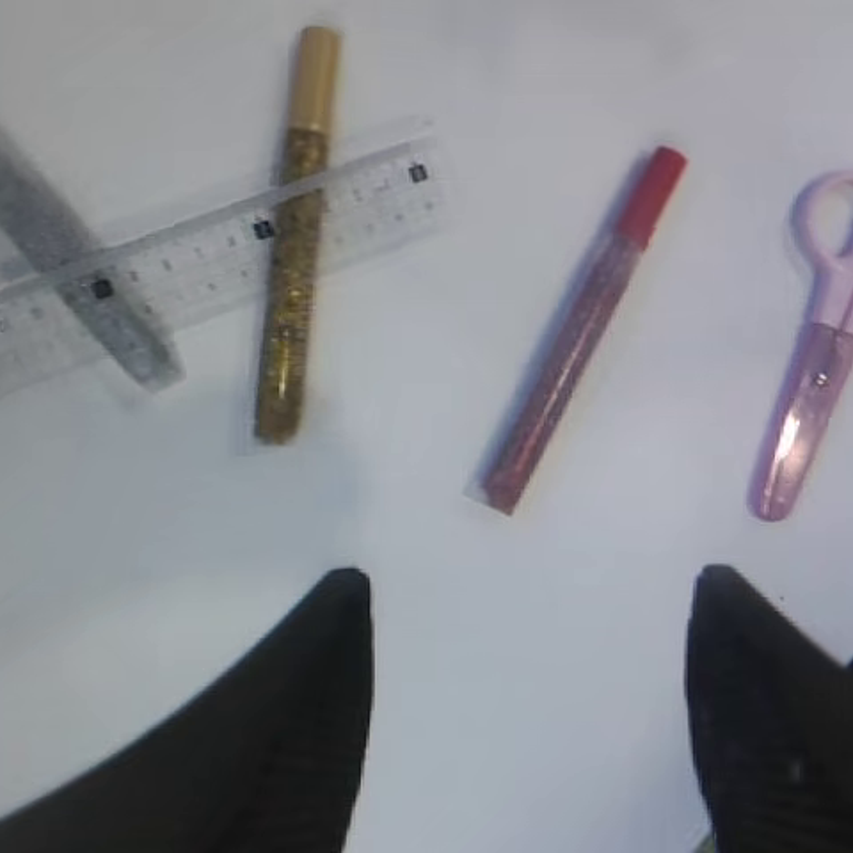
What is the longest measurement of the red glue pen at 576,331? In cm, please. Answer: 13.0
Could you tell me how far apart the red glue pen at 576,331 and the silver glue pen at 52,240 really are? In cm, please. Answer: 16.3
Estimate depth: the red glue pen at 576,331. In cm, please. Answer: 28.3
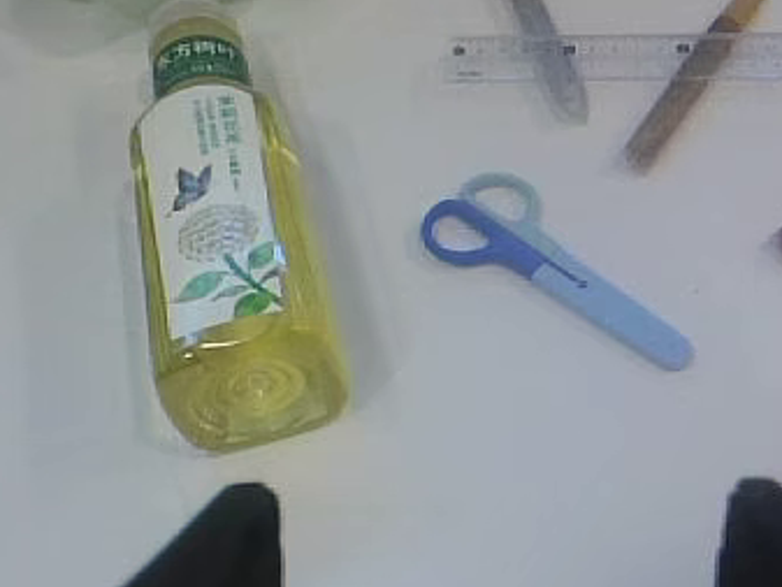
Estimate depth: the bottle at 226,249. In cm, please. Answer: 38.7
